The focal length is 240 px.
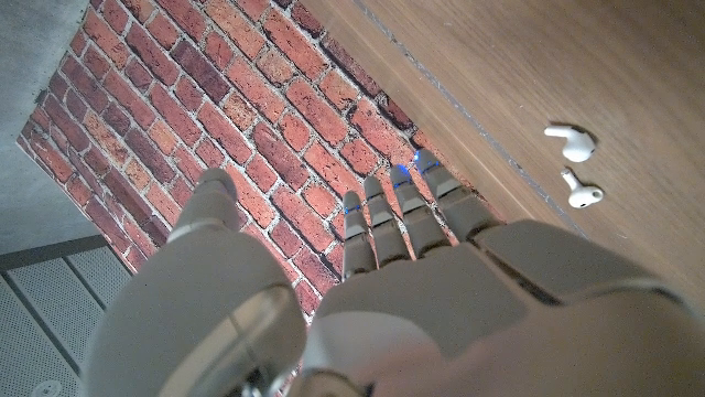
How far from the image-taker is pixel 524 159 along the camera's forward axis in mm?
250

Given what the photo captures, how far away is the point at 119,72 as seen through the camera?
689 mm

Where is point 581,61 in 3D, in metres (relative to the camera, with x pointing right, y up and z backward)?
(0.118, 0.066, -0.124)

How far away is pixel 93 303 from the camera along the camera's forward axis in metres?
1.170

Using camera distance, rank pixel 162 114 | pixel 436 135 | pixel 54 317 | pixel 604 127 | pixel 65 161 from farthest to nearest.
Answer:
pixel 54 317
pixel 65 161
pixel 162 114
pixel 436 135
pixel 604 127

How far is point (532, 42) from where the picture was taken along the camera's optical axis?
13.9 cm

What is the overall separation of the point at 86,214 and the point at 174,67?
0.520 meters

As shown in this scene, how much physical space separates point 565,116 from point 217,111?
69.7 centimetres

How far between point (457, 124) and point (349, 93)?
30.9cm

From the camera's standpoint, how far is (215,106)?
639 mm

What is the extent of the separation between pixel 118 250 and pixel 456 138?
0.977 metres

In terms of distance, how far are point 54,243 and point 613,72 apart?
1936 millimetres

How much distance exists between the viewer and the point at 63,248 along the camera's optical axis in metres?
1.234

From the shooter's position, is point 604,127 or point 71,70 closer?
point 604,127

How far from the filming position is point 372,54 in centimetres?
40.9

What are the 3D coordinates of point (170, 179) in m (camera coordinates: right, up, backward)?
(-0.495, 0.065, -0.687)

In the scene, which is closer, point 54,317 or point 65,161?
point 65,161

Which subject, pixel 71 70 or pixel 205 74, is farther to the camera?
pixel 71 70

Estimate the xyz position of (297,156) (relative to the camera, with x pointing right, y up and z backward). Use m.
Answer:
(-0.121, 0.110, -0.606)

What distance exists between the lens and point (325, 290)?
2.038ft

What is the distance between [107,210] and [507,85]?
1.020m

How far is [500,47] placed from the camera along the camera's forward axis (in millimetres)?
163

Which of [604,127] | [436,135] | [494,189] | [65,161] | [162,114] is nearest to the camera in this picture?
[604,127]
